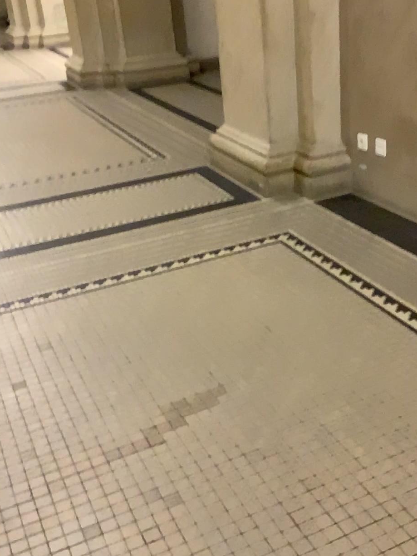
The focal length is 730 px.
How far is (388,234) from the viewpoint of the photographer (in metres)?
3.42

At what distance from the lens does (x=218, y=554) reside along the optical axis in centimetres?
176

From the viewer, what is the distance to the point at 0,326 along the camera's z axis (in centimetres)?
294

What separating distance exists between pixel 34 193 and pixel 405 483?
3.12 m

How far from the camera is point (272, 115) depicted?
3.96 metres

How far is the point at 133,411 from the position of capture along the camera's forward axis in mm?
2327

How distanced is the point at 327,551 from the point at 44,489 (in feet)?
2.58

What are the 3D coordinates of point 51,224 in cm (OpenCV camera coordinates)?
(-84, -29, 397)

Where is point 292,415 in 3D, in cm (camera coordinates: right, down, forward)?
(26, 42, 223)

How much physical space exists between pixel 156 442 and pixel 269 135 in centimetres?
230

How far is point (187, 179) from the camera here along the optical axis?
4353 mm

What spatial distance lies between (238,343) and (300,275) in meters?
0.60

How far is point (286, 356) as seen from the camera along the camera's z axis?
2.52 metres

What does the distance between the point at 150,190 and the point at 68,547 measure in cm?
273

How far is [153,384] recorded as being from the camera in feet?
8.05

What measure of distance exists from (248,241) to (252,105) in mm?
1017

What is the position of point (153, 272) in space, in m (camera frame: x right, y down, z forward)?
(-0.25, -0.03, 3.29)

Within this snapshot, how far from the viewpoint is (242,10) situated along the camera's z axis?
403 cm
